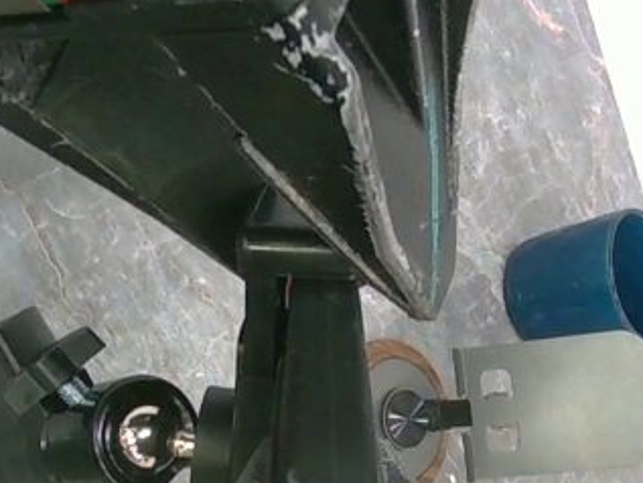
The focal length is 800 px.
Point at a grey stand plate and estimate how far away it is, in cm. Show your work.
Location: (558, 404)
Opposite edges: (552, 339), (567, 472)
Size in the image = √((567 - 552)² + (472 - 339)²) = 134 px
Actual size ≈ 6.7 cm
Depth = focal length · actual size / size in the image = 800 · 6.7 / 134 = 40.0 cm
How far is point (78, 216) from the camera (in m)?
0.352
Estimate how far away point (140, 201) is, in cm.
14.1
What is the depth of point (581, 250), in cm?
50.4
